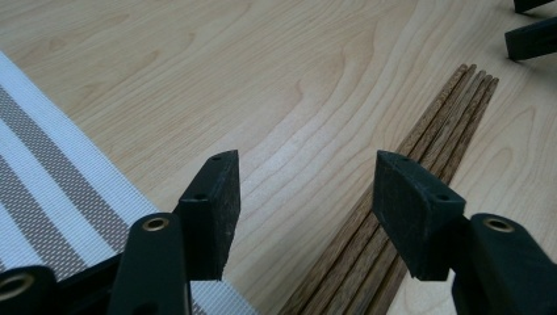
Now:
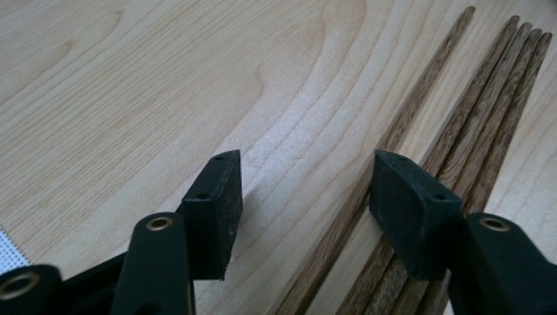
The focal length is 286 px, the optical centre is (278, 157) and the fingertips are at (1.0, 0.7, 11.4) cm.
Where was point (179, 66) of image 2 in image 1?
[239, 76]
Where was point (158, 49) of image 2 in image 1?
[223, 62]
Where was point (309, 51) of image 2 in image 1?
[334, 74]
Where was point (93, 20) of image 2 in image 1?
[173, 38]
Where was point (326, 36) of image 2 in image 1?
[345, 65]
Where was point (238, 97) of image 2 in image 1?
[285, 100]
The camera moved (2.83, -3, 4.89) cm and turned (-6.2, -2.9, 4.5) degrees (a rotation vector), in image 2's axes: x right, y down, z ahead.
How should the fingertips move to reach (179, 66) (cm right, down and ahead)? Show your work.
Same point in image 1: (239, 76)
Lens distortion: small
Corrected for the turn = (239, 76) rotated by (6.2, 2.9, -4.5) degrees = (245, 45)
Parallax in x = 245 − 179 = 66 px
Pixels from centre = 245 − 278 = -33 px
Depth = (focal length × move right − pixels from centre × move ahead) ÷ parallax = (286 × 2.83 − (-33) × 4.89) ÷ 66 = (809.38 − (-161.37)) ÷ 66 = 970.75 ÷ 66 = 14.7 cm
Right of the camera = (x − centre x) × depth ÷ focal length = (179 − 278) × 14.7 ÷ 286 = -5.1 cm
Down from the camera = (y − centre y) × depth ÷ focal length = (66 − 157) × 14.7 ÷ 286 = -4.7 cm
Offset = (right, down, depth) − fingertips = (-5.1, -4.7, 14.7) − (1.0, 0.7, 11.4) = (-6.1, -5.4, 3.3) cm
Between the fingers? no
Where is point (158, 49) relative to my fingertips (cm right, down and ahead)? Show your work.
Same point in image 1: (223, 62)
Lens distortion: small
Corrected for the turn = (223, 62) rotated by (6.2, 2.9, -4.5) degrees = (227, 32)
Parallax in x = 227 − 158 = 69 px
Pixels from centre = 227 − 278 = -51 px
Depth = (focal length × move right − pixels from centre × move ahead) ÷ parallax = (286 × 2.83 − (-51) × 4.89) ÷ 69 = (809.38 − (-249.39)) ÷ 69 = 1058.77 ÷ 69 = 15.3 cm
Right of the camera = (x − centre x) × depth ÷ focal length = (158 − 278) × 15.3 ÷ 286 = -6.4 cm
Down from the camera = (y − centre y) × depth ÷ focal length = (49 − 157) × 15.3 ÷ 286 = -5.8 cm
Offset = (right, down, depth) − fingertips = (-6.4, -5.8, 15.3) − (1.0, 0.7, 11.4) = (-7.4, -6.5, 3.9) cm
Between the fingers? no
